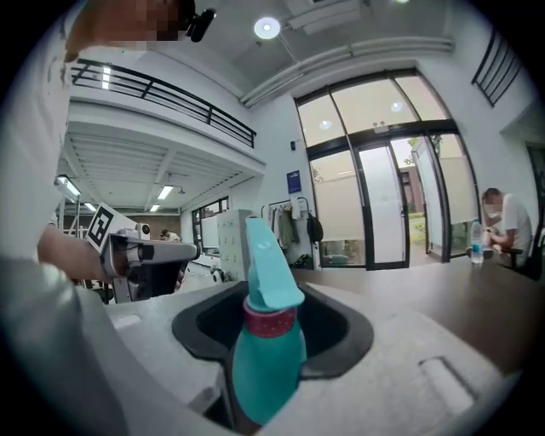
Q1. the spot at [178, 163] further than 5 m from cam
A. No
B. Yes
A1. A

Q2. does the spot at [289, 322] exceed 0.036 m in distance from the camera
A. Yes
B. No
A2. A

Q3. From the camera, how far is the spot at [289, 232]?
A. 10.06 m
B. 2.16 m
C. 4.66 m
A3. B

